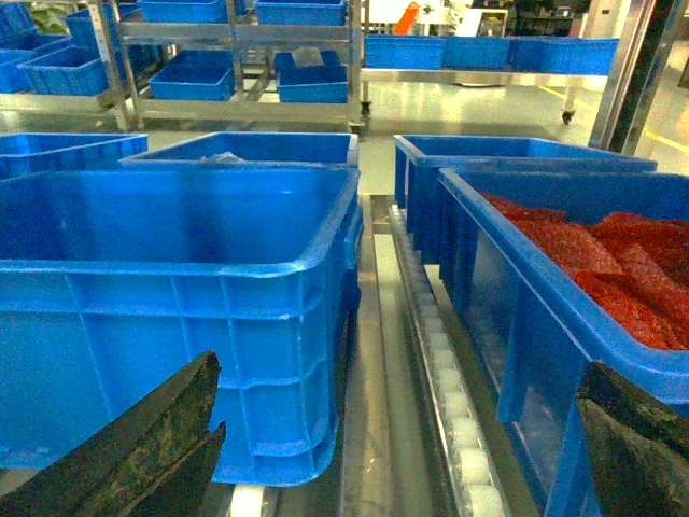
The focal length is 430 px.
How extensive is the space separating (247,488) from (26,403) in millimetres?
156

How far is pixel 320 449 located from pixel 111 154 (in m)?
0.85

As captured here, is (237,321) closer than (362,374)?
Yes

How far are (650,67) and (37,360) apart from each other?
100.4 cm

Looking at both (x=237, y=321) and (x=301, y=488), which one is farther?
(x=301, y=488)

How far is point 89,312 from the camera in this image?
9.46 inches

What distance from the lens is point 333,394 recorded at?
316 mm

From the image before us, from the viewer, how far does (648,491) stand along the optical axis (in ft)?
0.24

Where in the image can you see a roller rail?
(447, 388)

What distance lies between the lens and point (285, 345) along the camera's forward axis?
249mm

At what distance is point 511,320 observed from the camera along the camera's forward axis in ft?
1.05

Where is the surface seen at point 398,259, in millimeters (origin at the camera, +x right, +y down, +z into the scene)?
(79, -13, 731)

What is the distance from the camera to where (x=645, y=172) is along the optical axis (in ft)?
2.06

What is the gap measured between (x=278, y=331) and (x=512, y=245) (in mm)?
177

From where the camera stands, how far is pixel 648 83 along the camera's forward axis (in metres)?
0.80

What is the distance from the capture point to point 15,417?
0.937 ft

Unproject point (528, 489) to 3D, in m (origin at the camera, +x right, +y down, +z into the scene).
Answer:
(0.134, 0.170, 0.326)

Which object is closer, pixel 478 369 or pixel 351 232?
pixel 351 232
